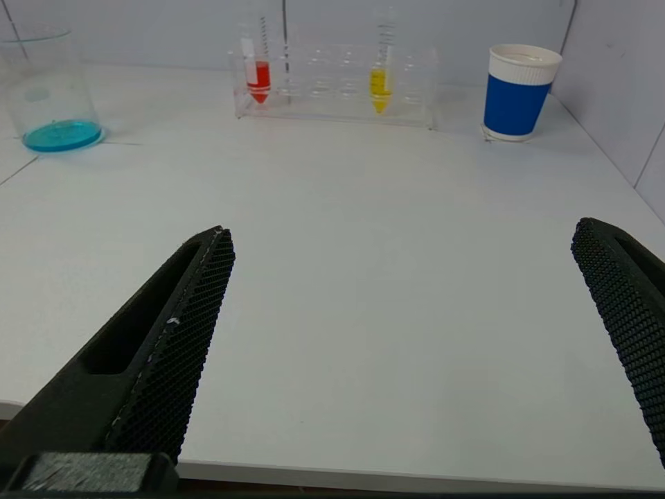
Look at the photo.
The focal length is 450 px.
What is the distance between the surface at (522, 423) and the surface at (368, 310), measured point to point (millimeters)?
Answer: approx. 113 mm
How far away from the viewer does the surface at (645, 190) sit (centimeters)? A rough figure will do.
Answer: approx. 40 cm
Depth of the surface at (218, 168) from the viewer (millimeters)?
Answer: approx. 444 mm
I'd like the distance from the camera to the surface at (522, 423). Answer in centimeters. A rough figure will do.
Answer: approx. 23 cm
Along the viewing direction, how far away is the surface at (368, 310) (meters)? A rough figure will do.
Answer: approx. 0.29 m
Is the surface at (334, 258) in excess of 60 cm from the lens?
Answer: no
